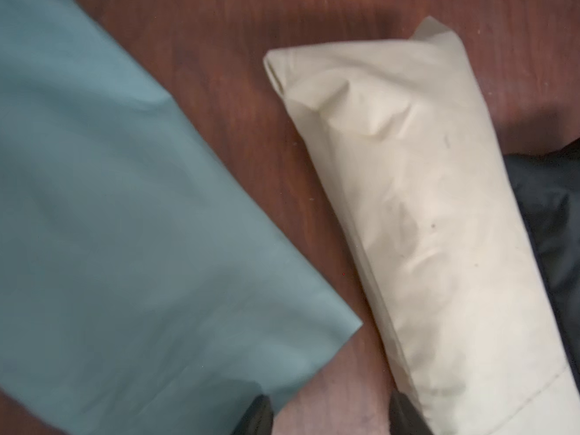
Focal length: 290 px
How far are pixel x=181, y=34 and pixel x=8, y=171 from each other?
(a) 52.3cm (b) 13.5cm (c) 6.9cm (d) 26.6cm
(c)
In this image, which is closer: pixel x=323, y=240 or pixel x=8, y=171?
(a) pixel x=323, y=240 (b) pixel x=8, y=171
(b)
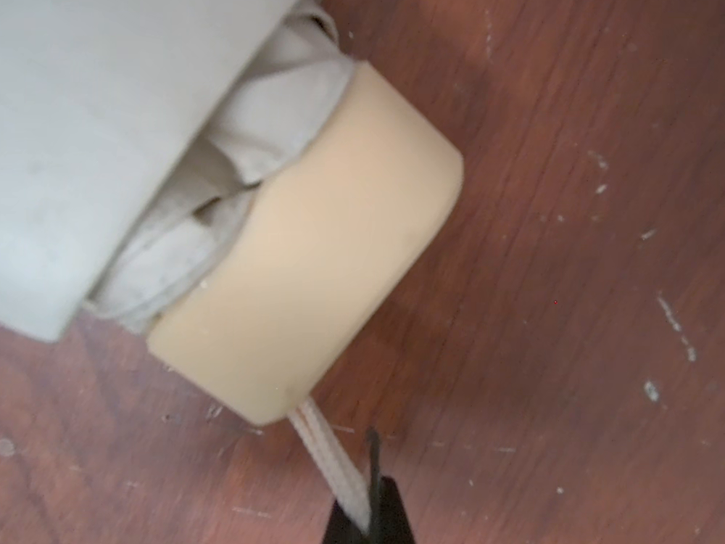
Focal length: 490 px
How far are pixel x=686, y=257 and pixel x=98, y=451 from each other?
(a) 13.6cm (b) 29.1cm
(a)
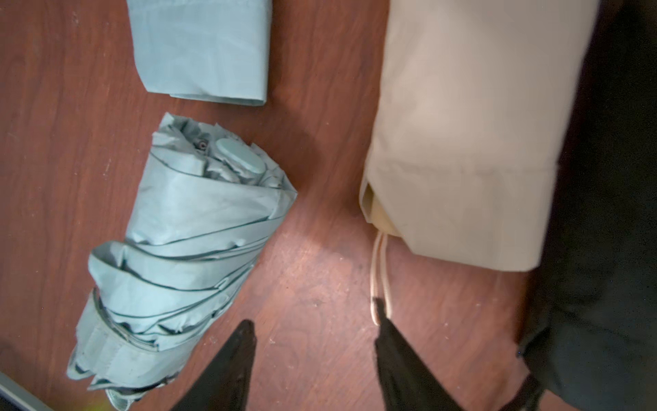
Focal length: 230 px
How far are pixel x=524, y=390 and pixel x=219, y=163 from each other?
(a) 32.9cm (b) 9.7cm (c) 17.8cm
(c)
